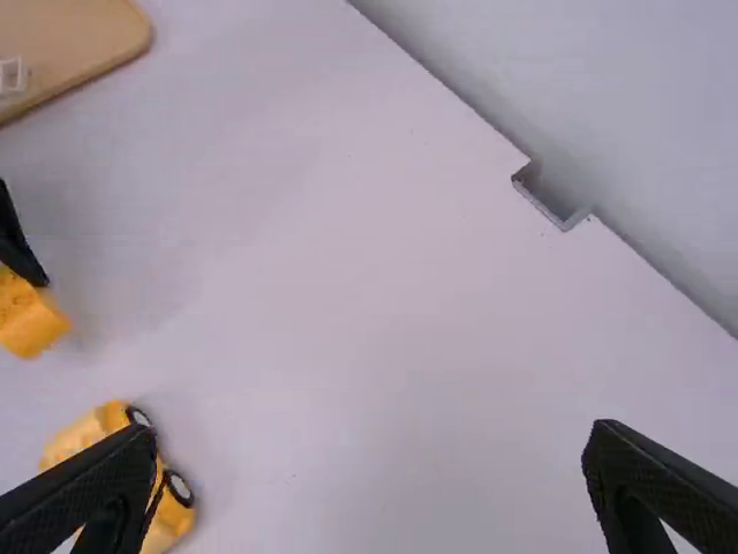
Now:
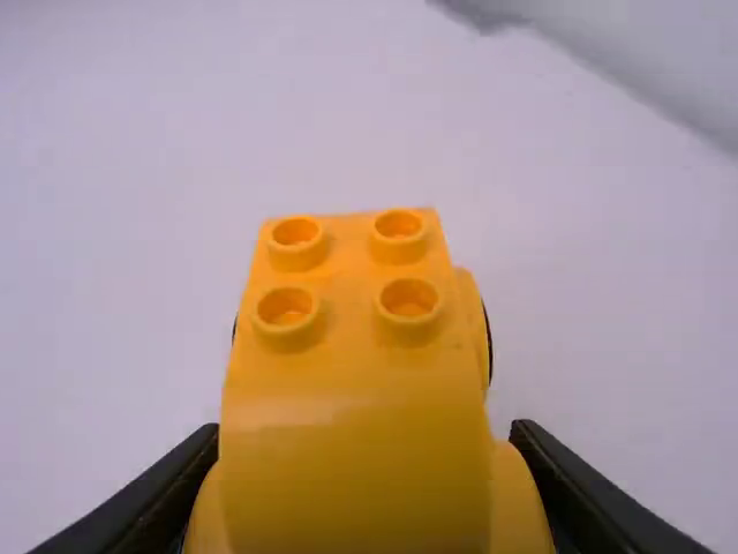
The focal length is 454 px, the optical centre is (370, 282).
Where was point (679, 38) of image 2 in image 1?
out of view
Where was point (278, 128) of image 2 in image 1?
[406, 335]
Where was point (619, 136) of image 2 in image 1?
[706, 360]
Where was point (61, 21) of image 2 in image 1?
[234, 211]
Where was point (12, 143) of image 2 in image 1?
[202, 336]
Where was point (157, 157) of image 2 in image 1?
[310, 358]
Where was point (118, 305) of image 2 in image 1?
[283, 496]
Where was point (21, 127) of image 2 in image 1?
[207, 320]
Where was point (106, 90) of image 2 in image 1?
[269, 285]
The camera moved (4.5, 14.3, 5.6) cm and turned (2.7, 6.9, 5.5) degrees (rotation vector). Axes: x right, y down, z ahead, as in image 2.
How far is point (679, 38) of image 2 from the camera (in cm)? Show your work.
In image 1: out of view, so can't triangulate
Depth ≈ 27.8 cm
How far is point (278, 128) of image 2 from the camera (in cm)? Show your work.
In image 1: (406, 335)
Lens distortion: small
With the camera's turn undone = (406, 335) rotated by (-2.7, -6.9, -5.5) degrees = (357, 356)
Disparity in y = 356 - 128 = 228 px
Pixels from centre = 356 - 282 = 74 px
Depth = (focal length · move down - pixels from centre · move ahead) / disparity = (454 · 14.3 - 74 · 5.6) / 228 = (6492.2 - 414.4) / 228 = 6077.8 / 228 = 26.7 cm
